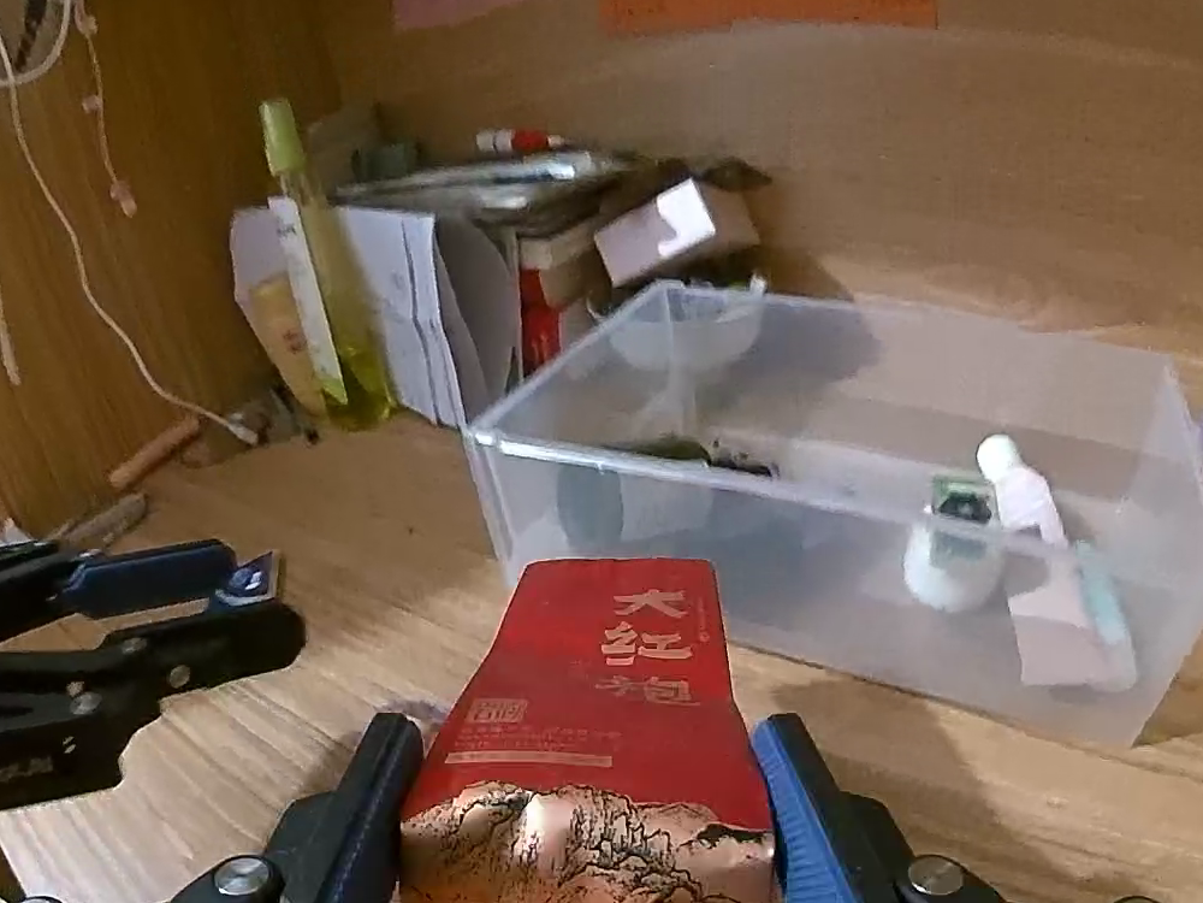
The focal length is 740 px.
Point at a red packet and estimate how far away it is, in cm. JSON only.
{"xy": [591, 801], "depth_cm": 10.1}
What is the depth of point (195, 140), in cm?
43.0
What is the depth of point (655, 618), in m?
0.172
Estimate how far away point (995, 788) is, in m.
0.197
